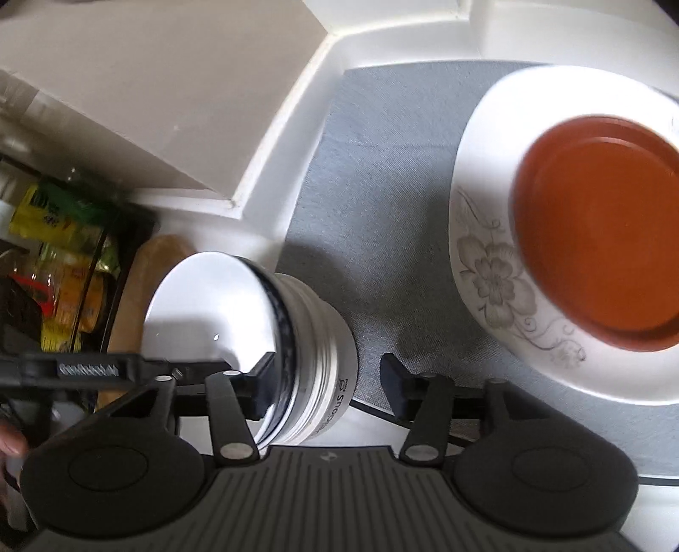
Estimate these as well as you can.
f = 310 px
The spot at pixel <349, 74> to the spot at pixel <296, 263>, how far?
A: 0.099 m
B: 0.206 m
B

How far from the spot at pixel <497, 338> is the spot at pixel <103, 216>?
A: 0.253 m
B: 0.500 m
B

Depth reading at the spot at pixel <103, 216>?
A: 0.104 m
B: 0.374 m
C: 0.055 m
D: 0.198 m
B

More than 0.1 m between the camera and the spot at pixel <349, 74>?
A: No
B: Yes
B

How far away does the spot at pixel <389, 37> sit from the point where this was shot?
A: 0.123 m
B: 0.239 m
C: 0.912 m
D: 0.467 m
B

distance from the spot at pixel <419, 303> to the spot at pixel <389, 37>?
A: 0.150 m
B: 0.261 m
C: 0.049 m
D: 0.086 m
B

